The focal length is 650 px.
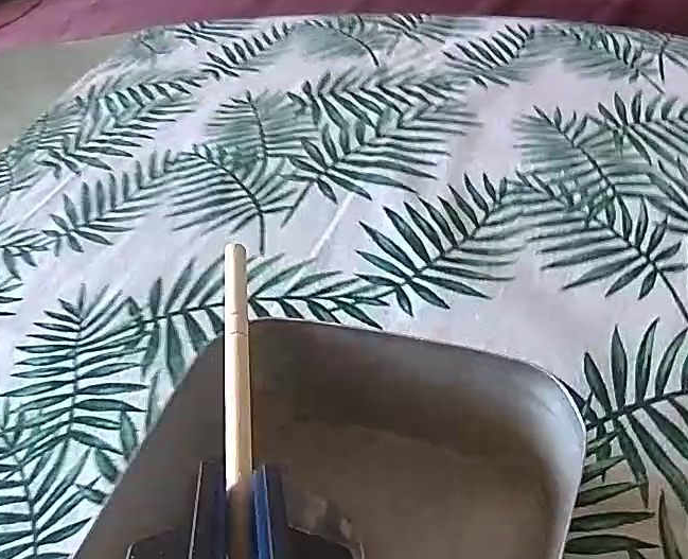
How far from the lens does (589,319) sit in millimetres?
262

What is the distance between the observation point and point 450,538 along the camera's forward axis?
0.199 meters

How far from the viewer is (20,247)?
36.2 cm

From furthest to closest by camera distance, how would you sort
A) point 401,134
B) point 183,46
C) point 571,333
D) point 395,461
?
point 183,46
point 401,134
point 571,333
point 395,461

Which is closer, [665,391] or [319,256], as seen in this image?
[665,391]

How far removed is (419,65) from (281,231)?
0.200 m

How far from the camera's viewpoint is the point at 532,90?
0.409m

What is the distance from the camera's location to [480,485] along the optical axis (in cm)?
21.0

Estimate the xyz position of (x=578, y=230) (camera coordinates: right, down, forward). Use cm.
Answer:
(11.5, -2.5, 30.4)

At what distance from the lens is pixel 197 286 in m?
0.311

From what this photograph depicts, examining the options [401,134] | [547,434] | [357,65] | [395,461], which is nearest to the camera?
[547,434]

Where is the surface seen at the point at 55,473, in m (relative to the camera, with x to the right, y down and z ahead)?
(-0.116, 0.079, 0.239)

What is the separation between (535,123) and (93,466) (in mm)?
307

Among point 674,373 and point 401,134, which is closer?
point 674,373

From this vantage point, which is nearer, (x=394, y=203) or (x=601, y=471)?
(x=601, y=471)

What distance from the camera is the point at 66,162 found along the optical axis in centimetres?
43.2

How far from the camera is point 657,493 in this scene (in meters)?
0.199

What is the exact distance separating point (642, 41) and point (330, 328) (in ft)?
1.280

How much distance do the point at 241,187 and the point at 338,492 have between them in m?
0.207

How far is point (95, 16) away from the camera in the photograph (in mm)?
1090

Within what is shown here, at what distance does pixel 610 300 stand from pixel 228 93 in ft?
1.034

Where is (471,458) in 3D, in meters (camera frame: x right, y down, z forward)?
(0.045, 0.060, 0.216)

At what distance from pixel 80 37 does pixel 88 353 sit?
927mm
